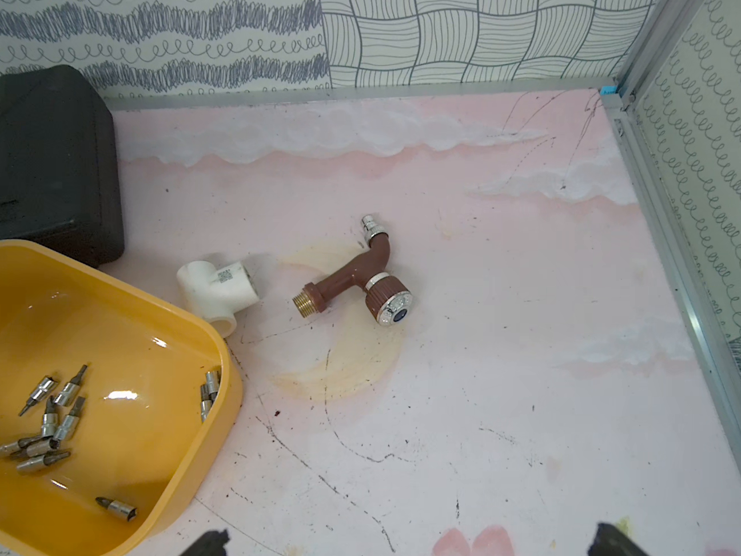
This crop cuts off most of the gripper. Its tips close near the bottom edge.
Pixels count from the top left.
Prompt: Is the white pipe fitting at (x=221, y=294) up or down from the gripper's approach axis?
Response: down

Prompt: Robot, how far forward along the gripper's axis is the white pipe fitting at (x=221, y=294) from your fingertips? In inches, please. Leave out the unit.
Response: 9.5

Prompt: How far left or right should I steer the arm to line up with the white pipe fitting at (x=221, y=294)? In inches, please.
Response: left: 6.2

